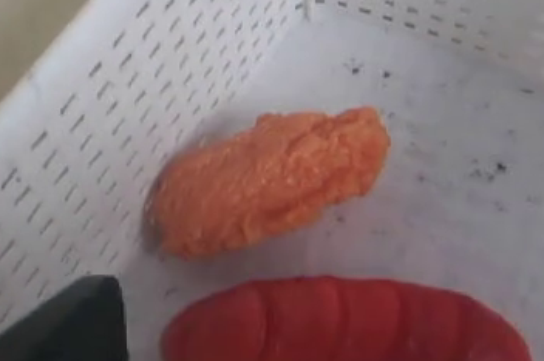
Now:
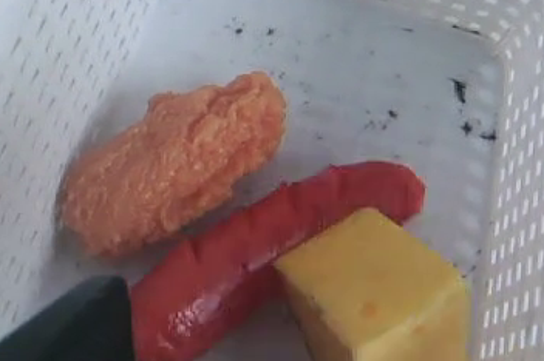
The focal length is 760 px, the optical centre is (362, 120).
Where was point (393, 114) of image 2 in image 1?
[502, 167]
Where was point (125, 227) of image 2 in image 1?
[208, 225]
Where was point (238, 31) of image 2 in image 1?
[355, 71]
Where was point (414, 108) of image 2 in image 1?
[526, 165]
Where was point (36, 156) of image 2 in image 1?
[142, 133]
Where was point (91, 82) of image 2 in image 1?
[208, 87]
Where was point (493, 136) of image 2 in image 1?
out of view
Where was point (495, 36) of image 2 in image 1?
out of view
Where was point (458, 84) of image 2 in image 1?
out of view
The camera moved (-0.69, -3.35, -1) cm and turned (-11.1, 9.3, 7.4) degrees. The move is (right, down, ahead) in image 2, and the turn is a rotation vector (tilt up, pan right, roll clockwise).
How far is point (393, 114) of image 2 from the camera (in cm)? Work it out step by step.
Match in image 1: (502, 167)
Lens distortion: small
With the camera's turn undone = (502, 167) rotated by (11.1, -9.3, -7.4) degrees = (373, 9)
Shift in y = 9 - 114 = -105 px
Pixels from centre = 9 - 120 = -111 px
Depth = (focal length × move down - pixels from centre × move ahead) / shift = (760 × (-3.35) - (-111) × (-1)) / (-105) = (-2546 - 111) / (-105) = -2657 / (-105) = 25.3 cm
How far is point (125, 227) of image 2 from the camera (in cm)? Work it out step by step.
Match in image 1: (208, 225)
Lens distortion: small
With the camera's turn undone = (208, 225) rotated by (11.1, -9.3, -7.4) degrees = (82, 106)
Shift in y = 106 - 227 = -121 px
Pixels from centre = 106 - 120 = -14 px
Depth = (focal length × move down - pixels from centre × move ahead) / shift = (760 × (-3.35) - (-14) × (-1)) / (-121) = (-2546 - 14) / (-121) = -2560 / (-121) = 21.2 cm
